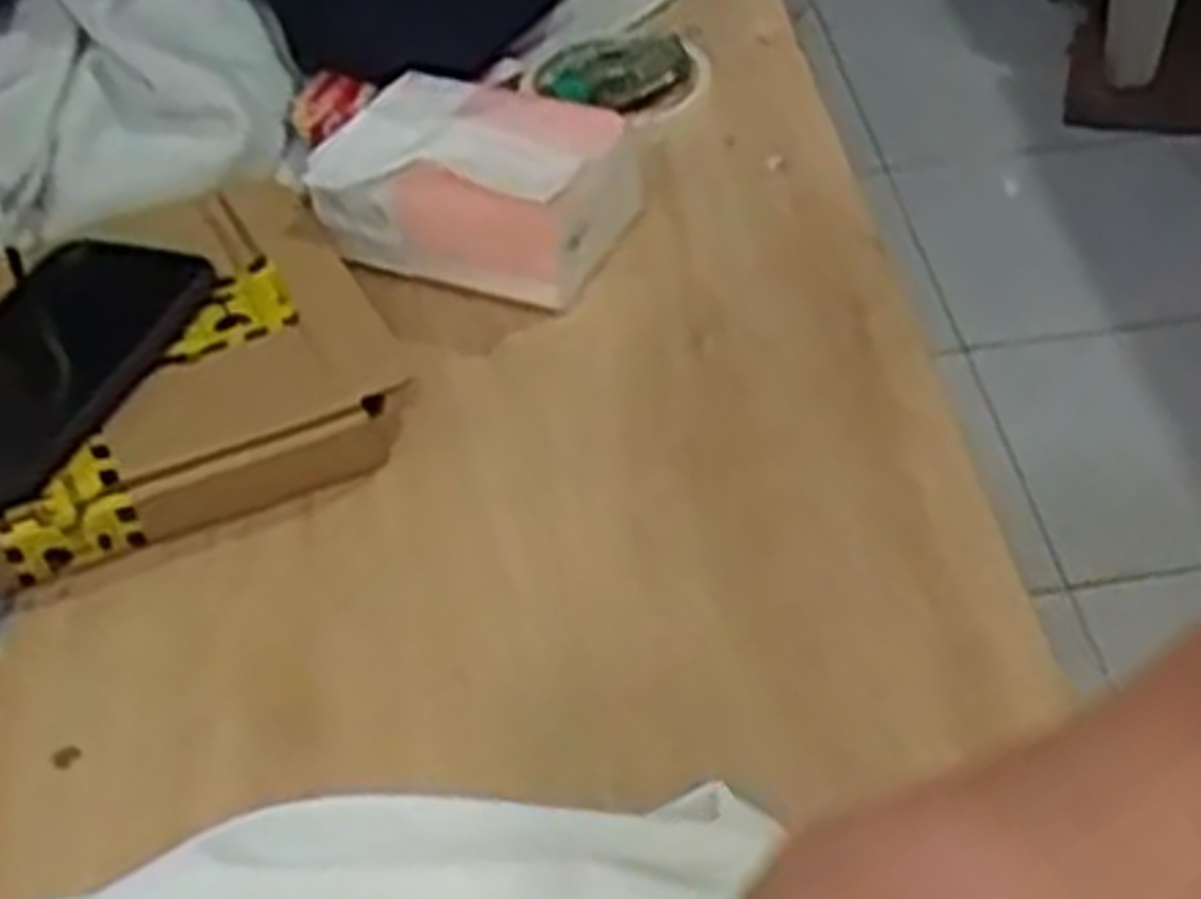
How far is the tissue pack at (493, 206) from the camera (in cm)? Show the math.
Opposite edges: (315, 148), (632, 223)
Actual span ≈ 14.7 cm
Apparent span = sqrt((632 - 315)^2 + (223 - 148)^2) = 326 px
Focal length ≈ 1720 px
Distance = focal length * actual span / apparent span = 1720 * 14.7 / 326 = 77.6 cm
